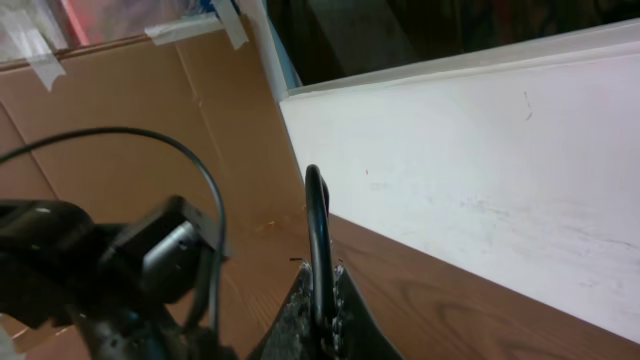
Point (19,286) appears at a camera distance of 208 millimeters.
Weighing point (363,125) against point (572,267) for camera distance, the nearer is point (572,267).
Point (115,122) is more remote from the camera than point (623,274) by 401 millimeters.
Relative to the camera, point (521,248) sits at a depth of 485 millimeters.
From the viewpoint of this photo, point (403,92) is 557 millimeters away.
